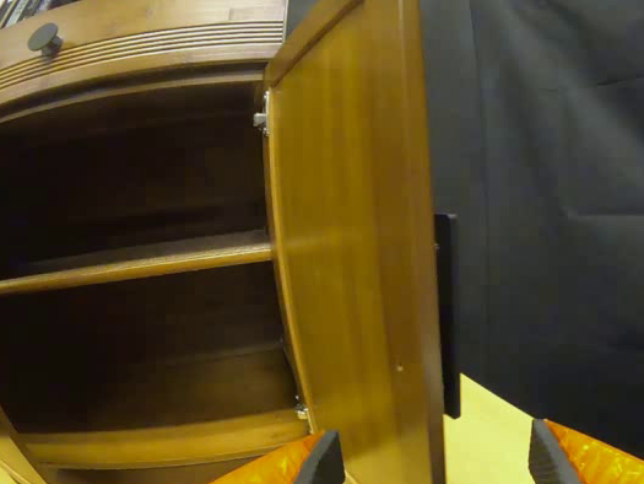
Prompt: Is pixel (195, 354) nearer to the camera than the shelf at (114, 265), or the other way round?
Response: The shelf at (114, 265) is the nearer one.

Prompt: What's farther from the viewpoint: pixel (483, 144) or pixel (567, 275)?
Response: Pixel (483, 144) is farther.

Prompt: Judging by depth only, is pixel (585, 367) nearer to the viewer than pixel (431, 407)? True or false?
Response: False.

